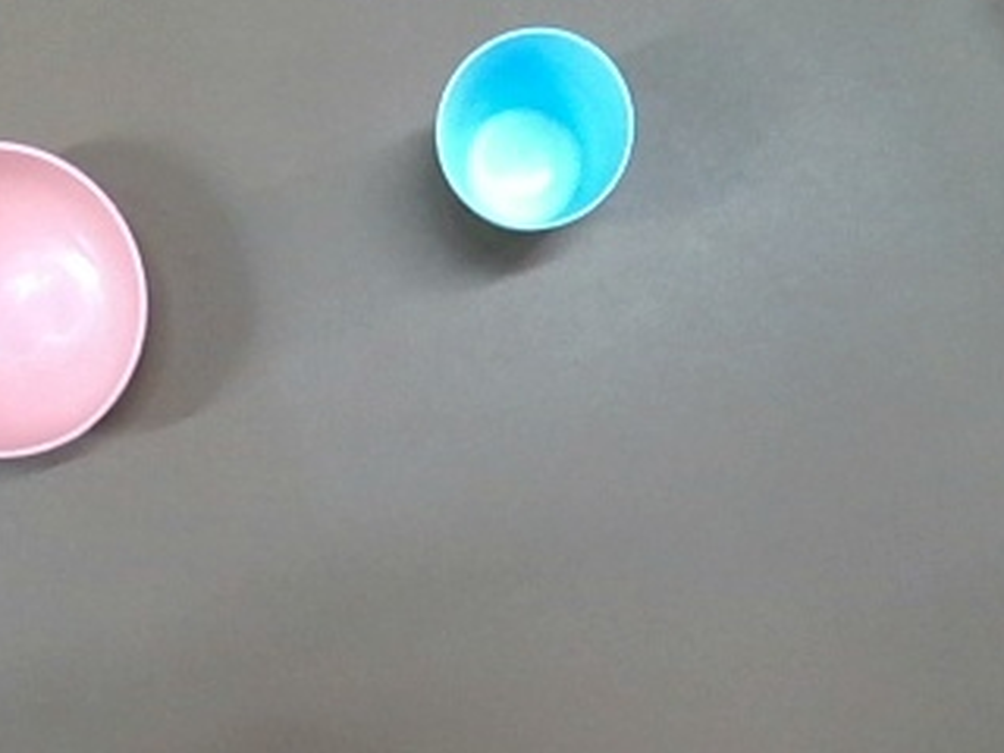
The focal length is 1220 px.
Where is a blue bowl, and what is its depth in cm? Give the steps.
Pixel: (538, 101)
Edges: (534, 29), (534, 230)
Apparent size = 230 − 29 = 201 px
True size ≈ 8.5 cm
Distance = focal length × true size / apparent size = 1220 × 8.5 / 201 = 51.6 cm
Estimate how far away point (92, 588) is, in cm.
59.0
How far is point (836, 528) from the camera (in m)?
0.560
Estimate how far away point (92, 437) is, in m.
0.581
